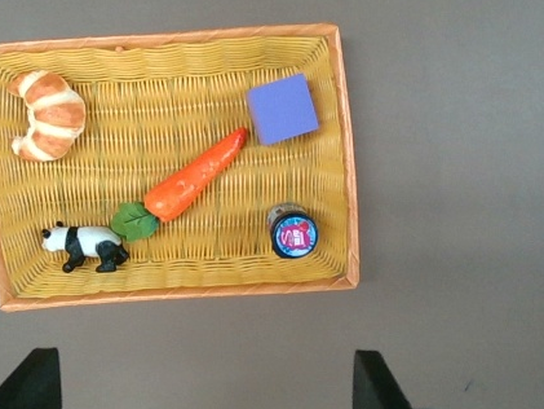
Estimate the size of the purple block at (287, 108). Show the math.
True size ≈ 6.5 cm
Opposite edges: (252, 119), (311, 101)
Size in the image = sqrt((311 - 252)^2 + (119 - 101)^2) = 62 px
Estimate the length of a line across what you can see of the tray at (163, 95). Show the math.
True size ≈ 27.5 cm
Opposite edges: (154, 35), (171, 296)
Size in the image = sqrt((171 - 154)^2 + (296 - 35)^2) = 262 px
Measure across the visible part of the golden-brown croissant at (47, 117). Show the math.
True size ≈ 9.4 cm
Opposite edges: (44, 71), (50, 159)
Size in the image = sqrt((50 - 44)^2 + (159 - 71)^2) = 88 px
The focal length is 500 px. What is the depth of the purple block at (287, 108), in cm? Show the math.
Depth = focal length * true size / size in the image = 500 * 6.5 / 62 = 52.4 cm
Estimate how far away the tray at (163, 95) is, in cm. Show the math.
Depth = focal length * true size / size in the image = 500 * 27.5 / 262 = 52.5 cm
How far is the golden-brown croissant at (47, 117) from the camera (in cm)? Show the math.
Depth = focal length * true size / size in the image = 500 * 9.4 / 88 = 53.4 cm
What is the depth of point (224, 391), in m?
0.618
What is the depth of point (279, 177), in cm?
58.9
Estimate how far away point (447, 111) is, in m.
0.592
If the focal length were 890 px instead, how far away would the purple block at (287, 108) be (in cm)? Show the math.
Depth = focal length * true size / size in the image = 890 * 6.5 / 62 = 93.3 cm
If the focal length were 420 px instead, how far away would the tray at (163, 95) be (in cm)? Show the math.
Depth = focal length * true size / size in the image = 420 * 27.5 / 262 = 44.1 cm
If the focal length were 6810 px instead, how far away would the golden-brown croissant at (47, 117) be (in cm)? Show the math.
Depth = focal length * true size / size in the image = 6810 * 9.4 / 88 = 727.4 cm
